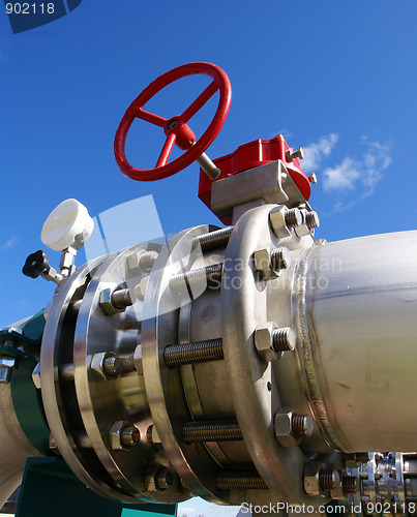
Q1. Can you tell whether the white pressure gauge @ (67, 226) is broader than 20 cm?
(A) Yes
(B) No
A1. B

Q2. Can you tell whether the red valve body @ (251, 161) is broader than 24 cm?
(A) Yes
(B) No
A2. B

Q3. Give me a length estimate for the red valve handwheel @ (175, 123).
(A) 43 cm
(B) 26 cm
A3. B

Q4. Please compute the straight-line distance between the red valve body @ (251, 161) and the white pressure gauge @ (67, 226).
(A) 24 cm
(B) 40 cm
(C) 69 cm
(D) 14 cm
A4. B

